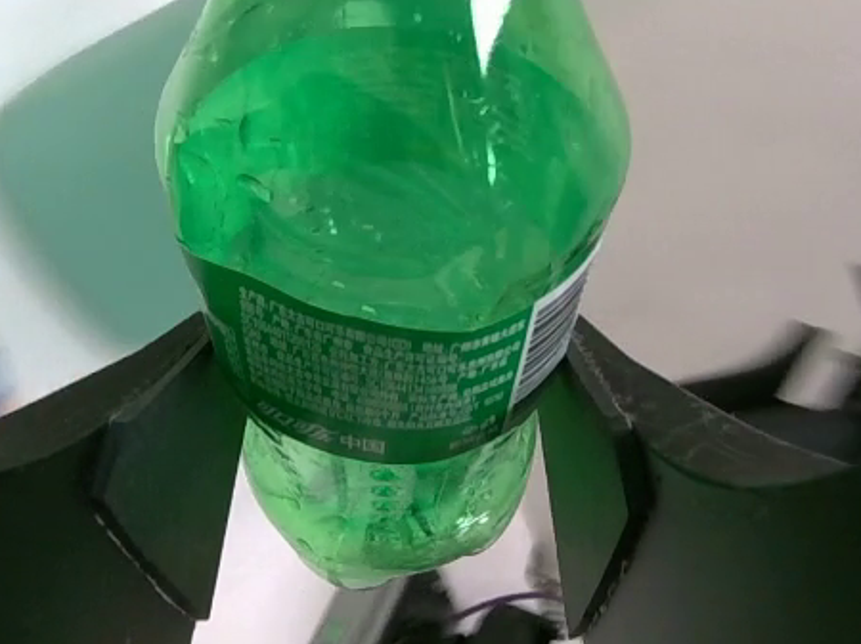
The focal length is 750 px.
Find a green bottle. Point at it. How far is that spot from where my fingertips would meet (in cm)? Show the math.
Where the fingertips would meet: pixel (392, 311), depth: about 14.9 cm
Green bottle: pixel (393, 134), depth: about 7.7 cm
Ahead = object depth - fingertip depth = 7.7 - 14.9 = -7.2 cm
Right of the fingertips: about 0.3 cm
Down from the fingertips: about -2.6 cm
Total distance = sqrt(ahead^2 + right^2 + down^2) = sqrt((-7.2)^2 + 0.3^2 + (-2.6)^2) = 7.7 cm
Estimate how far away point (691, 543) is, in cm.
6.0
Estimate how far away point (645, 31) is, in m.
0.64
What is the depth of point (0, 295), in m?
0.41
